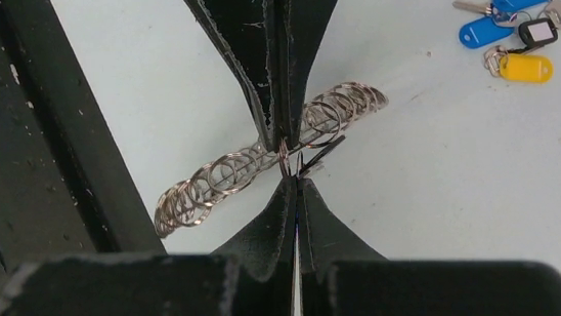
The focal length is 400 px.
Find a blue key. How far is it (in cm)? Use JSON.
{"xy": [481, 32], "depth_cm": 31.6}
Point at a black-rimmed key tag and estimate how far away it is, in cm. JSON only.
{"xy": [537, 34], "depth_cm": 31.5}
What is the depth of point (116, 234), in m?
0.295
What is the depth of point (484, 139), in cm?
32.0
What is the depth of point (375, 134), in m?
0.311
